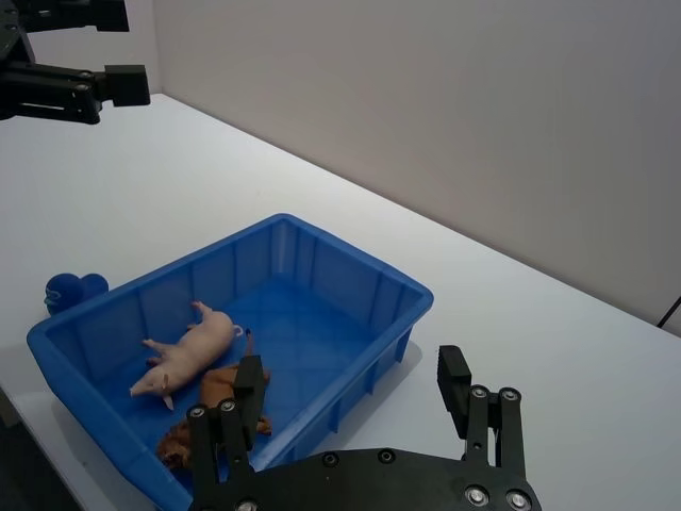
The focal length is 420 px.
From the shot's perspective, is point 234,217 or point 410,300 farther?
point 234,217

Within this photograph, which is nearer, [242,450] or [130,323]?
[242,450]

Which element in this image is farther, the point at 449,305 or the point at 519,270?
the point at 519,270

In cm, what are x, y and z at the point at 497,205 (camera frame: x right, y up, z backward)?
(20.7, 6.5, -54.4)

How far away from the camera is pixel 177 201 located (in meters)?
0.56

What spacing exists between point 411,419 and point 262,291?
0.629 feet

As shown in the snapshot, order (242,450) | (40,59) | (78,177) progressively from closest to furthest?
(242,450), (78,177), (40,59)

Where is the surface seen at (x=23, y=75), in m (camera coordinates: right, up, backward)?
(-0.145, 0.084, -0.192)

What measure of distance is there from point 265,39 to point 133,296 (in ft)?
1.75

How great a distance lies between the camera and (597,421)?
35.2 centimetres

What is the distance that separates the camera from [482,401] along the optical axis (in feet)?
0.48

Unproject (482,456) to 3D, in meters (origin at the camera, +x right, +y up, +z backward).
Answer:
(0.044, -0.061, -0.127)

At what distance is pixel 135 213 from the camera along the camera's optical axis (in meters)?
0.52

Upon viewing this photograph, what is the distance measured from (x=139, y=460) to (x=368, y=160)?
52.5cm

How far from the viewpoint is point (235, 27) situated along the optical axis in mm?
709

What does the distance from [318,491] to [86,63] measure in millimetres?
928

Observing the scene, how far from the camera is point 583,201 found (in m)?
0.48

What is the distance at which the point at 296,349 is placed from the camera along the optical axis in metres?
0.38

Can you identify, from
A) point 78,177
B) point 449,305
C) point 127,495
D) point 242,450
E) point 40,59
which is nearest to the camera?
point 242,450

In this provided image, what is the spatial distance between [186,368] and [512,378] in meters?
0.28

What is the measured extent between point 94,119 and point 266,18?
0.56 m

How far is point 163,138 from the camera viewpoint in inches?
28.17

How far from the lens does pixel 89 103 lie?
0.649 ft
